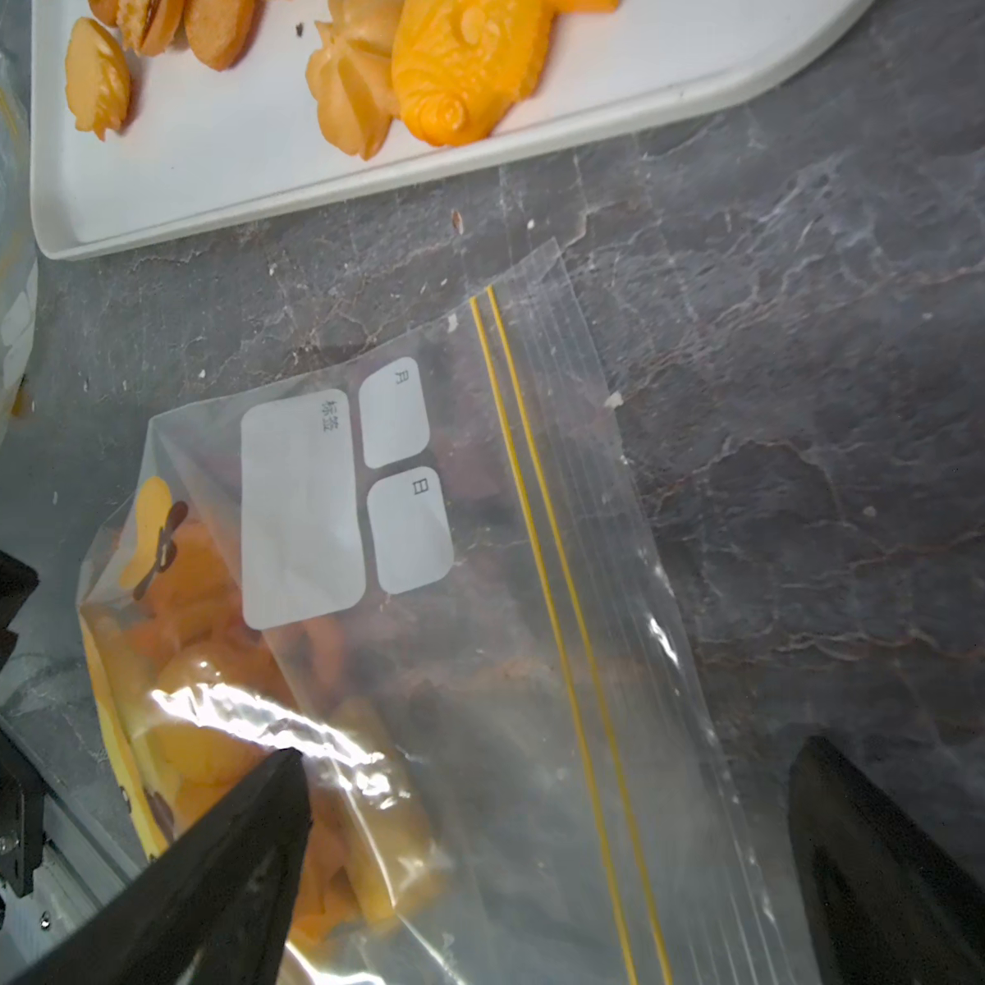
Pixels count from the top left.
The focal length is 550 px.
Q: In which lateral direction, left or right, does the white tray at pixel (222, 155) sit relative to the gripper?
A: left
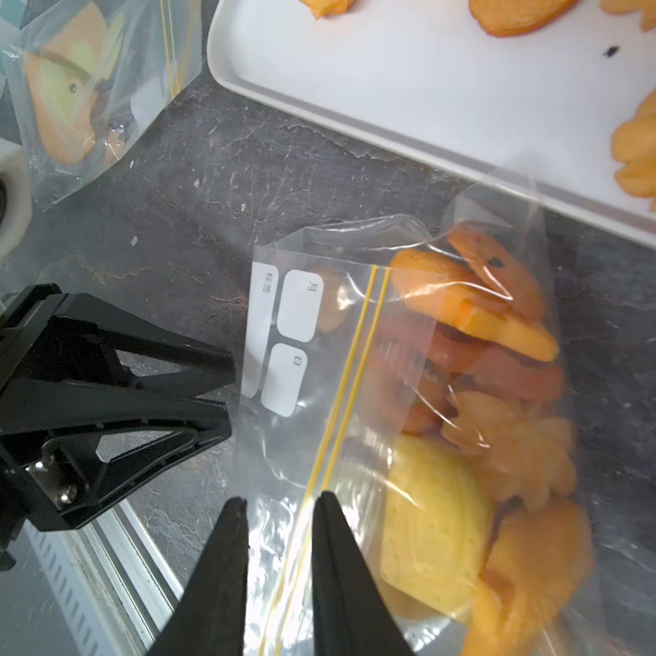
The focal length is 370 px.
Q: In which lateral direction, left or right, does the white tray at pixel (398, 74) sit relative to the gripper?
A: right
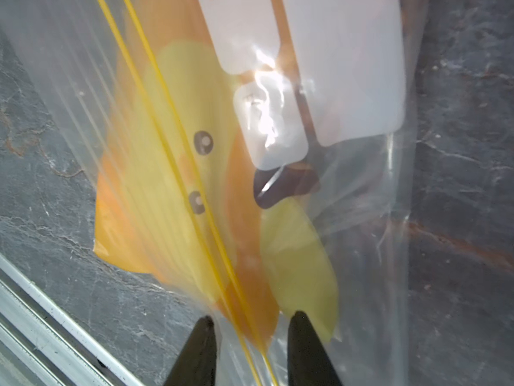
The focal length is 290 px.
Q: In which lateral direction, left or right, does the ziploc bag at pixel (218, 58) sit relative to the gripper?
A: left
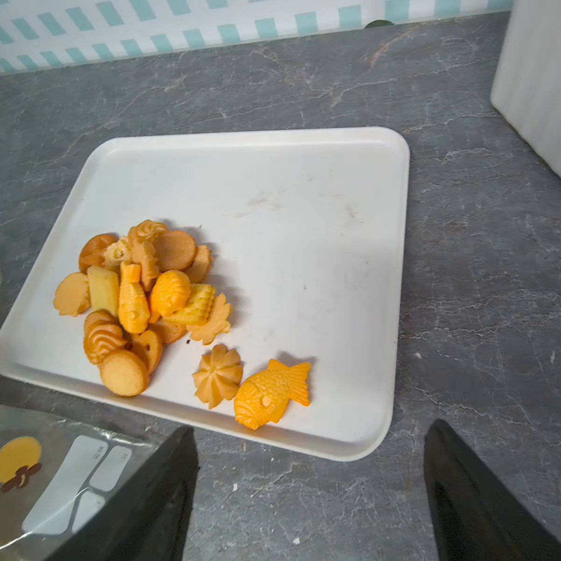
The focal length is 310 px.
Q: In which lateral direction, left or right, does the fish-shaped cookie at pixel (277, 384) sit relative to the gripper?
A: left
